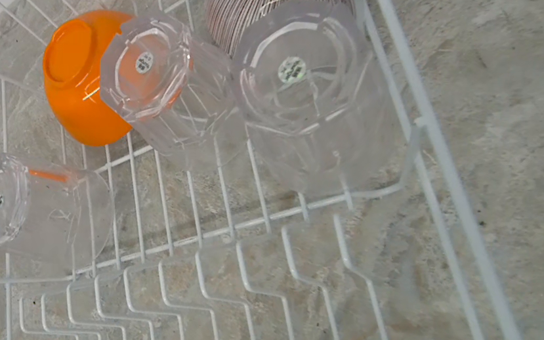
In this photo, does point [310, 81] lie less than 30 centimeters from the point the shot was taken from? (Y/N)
Y
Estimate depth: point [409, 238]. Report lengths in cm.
30.6 centimeters
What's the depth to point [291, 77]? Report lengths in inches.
9.1 inches
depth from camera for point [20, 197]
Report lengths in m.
0.275 meters
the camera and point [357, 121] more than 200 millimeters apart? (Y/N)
Y
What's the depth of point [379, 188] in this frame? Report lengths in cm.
31.2 centimeters
